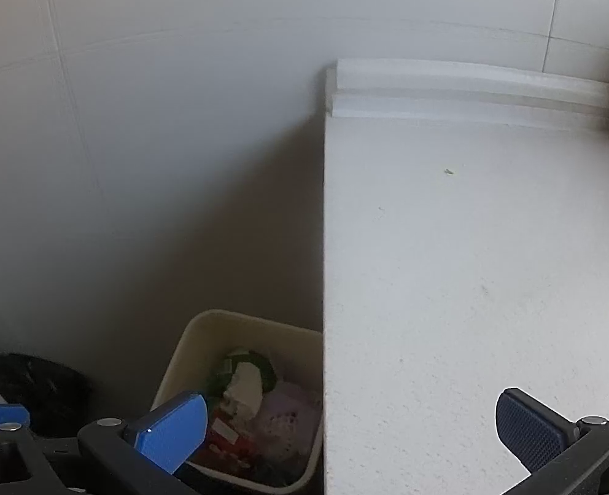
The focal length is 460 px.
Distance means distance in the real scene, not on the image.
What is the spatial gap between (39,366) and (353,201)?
831mm

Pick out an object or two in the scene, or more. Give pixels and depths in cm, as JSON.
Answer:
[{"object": "bin", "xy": [204, 345], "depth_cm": 59.6}]

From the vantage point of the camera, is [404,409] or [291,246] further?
[291,246]

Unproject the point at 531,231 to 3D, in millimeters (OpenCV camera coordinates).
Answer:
(190, -16, 350)

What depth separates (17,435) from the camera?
0.244ft

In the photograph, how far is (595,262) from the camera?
0.32m

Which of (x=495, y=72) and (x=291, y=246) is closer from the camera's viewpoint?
(x=495, y=72)

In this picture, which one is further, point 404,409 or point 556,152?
point 556,152

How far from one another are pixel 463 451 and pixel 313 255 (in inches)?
17.25

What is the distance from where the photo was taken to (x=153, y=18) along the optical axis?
17.36 inches

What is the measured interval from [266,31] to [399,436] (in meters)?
0.41

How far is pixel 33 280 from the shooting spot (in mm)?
694

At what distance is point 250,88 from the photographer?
1.621 ft

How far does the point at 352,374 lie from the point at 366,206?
167 millimetres

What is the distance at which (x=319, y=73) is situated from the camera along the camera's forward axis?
478mm

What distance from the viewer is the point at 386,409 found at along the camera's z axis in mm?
237

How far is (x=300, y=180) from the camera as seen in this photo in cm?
56.2

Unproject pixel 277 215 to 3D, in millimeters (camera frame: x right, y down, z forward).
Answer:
(-35, -42, 597)
